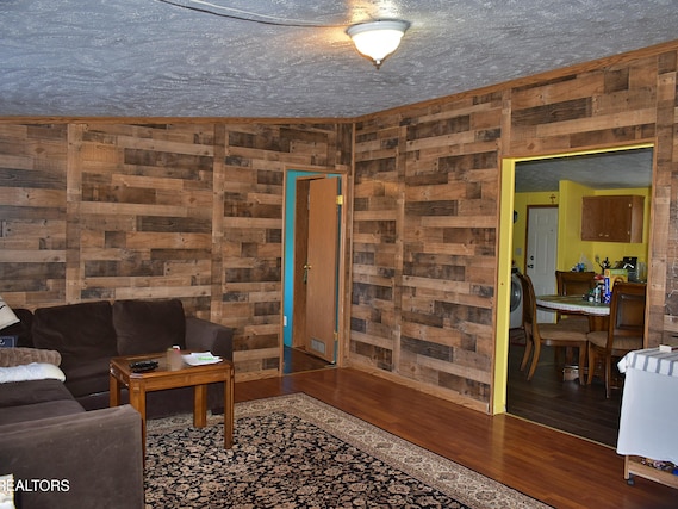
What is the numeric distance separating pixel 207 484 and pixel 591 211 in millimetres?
7166

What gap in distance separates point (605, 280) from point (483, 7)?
421 cm

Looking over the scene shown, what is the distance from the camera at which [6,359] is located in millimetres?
4015

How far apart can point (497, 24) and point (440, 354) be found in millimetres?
3047

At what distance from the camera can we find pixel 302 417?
459cm

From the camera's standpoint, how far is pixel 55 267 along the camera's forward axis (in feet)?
16.0

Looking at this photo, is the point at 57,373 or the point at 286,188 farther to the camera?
the point at 286,188

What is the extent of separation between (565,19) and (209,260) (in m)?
3.68

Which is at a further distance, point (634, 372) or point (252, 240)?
point (252, 240)

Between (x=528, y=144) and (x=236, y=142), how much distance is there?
2.66 metres

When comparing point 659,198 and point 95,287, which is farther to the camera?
point 95,287

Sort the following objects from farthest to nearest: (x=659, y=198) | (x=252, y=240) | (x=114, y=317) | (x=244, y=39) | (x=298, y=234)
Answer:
(x=298, y=234) > (x=252, y=240) > (x=114, y=317) > (x=659, y=198) > (x=244, y=39)

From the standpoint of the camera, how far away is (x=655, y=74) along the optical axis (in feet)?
12.4

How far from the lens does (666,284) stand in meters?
3.69

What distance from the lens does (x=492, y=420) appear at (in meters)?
4.69

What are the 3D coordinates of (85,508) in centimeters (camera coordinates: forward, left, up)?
(244, 103, -103)

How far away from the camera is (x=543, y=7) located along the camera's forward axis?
9.31 feet

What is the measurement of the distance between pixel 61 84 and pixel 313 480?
9.33 feet

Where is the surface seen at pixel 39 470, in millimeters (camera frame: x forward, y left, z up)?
(2338, 1160, -836)

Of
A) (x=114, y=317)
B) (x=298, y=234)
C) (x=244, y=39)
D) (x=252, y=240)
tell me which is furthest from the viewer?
(x=298, y=234)

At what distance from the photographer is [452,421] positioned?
463 centimetres

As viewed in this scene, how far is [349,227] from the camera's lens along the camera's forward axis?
6.43 metres

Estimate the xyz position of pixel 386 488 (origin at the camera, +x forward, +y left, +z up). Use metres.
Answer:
(3.38, -0.27, -1.31)
